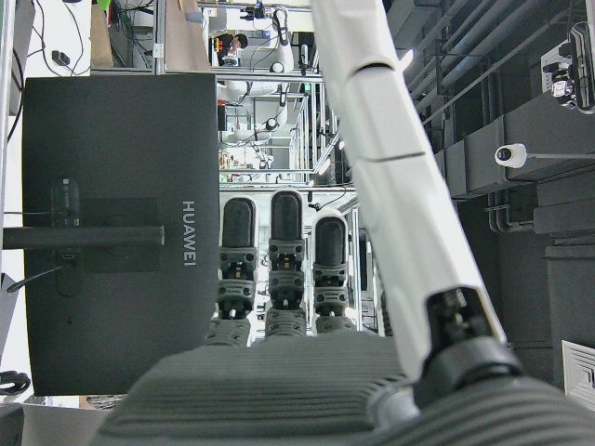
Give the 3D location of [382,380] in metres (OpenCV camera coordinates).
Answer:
(0.030, 0.055, 0.154)

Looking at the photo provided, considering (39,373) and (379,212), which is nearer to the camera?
(379,212)

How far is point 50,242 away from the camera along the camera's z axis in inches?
24.07

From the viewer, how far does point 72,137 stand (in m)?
0.704

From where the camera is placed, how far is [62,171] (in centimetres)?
70.2

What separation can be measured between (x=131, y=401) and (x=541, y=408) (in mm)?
93

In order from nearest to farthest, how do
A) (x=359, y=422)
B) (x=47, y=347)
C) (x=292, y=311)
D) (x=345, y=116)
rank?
(x=359, y=422) < (x=345, y=116) < (x=292, y=311) < (x=47, y=347)

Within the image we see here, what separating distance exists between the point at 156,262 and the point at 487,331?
67.7cm

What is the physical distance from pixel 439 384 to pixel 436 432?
13 mm

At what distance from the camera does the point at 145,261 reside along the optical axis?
706 mm

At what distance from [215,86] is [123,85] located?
15.0cm

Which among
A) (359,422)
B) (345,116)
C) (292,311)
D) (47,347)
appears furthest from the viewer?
(47,347)

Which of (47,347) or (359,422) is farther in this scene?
(47,347)

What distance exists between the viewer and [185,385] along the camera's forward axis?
10.6 centimetres

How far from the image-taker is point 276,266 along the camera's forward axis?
8.39 inches

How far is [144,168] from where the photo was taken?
70.9 cm

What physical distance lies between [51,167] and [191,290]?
0.996 feet

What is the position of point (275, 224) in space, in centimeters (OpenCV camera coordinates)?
(-1.2, -0.1, 22.1)

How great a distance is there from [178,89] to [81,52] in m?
0.663

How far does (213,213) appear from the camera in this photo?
718mm

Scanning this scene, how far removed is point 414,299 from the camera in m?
0.092

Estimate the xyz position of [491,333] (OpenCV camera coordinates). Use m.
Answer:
(0.040, 0.022, 0.089)

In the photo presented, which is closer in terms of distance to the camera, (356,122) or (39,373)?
(356,122)
